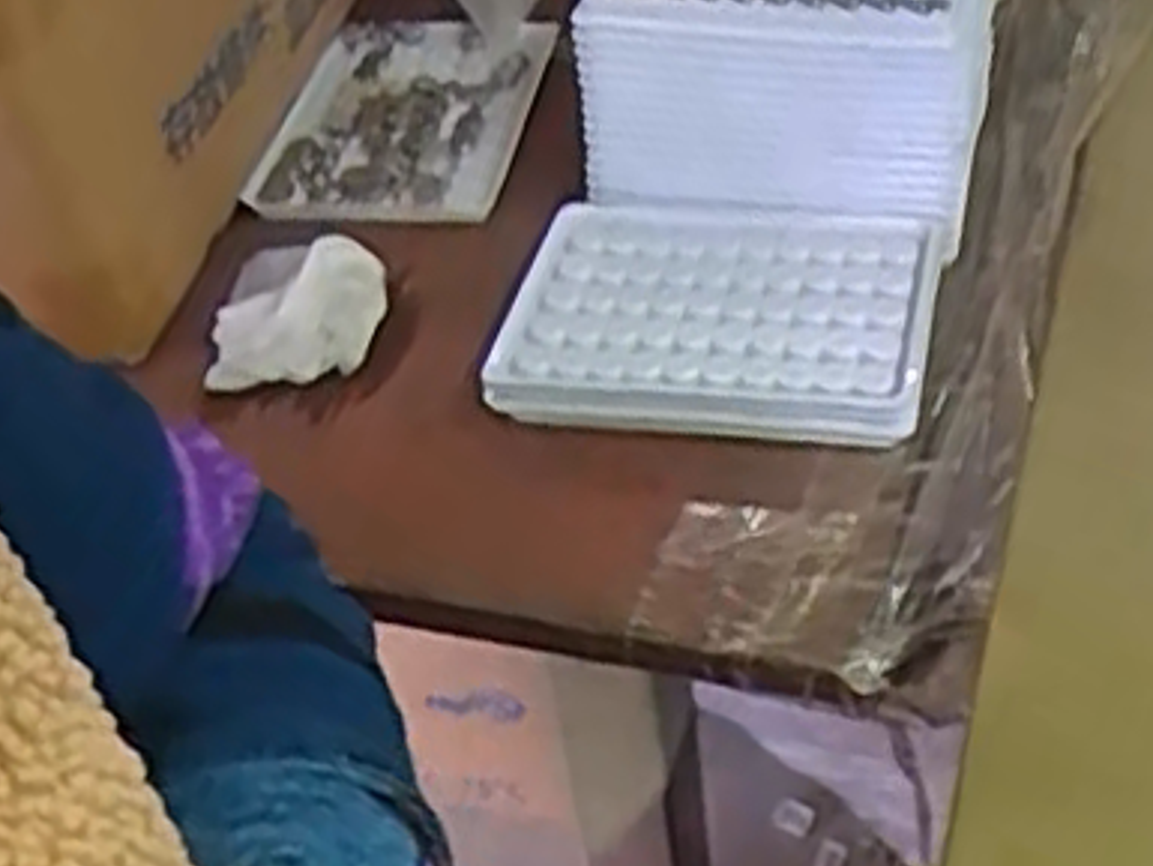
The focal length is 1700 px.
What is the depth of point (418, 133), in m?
0.640
